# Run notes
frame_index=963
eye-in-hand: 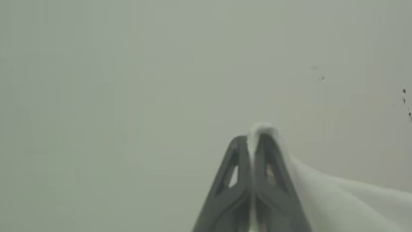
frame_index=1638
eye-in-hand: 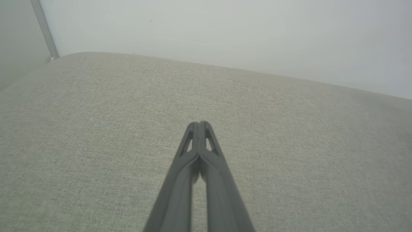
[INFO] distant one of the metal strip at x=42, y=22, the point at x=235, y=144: the metal strip at x=42, y=22
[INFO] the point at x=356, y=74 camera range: 62.1 cm
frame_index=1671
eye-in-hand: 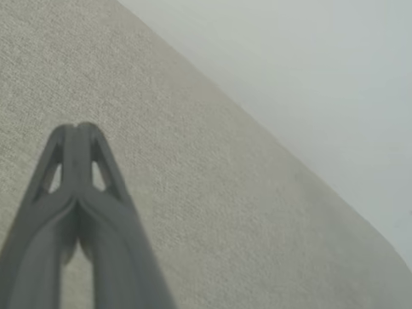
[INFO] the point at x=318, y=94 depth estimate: 75.1 cm
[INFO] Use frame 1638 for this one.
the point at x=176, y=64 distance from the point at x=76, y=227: 36.5 cm
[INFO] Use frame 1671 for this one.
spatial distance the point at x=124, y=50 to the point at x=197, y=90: 10.7 cm
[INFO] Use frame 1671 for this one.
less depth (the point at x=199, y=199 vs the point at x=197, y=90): the point at x=199, y=199
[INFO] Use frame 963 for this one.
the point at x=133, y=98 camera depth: 50.9 cm
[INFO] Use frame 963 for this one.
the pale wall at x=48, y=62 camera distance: 51.7 cm
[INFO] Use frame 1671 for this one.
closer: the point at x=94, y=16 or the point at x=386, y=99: the point at x=94, y=16
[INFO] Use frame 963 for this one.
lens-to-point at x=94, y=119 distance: 50.6 cm
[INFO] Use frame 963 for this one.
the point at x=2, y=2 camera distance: 53.4 cm
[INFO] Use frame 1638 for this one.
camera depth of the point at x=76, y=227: 15.5 cm
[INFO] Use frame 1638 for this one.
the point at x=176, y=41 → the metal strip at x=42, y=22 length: 44.1 cm
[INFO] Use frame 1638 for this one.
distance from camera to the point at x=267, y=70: 63.1 cm
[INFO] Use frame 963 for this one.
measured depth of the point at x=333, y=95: 49.7 cm
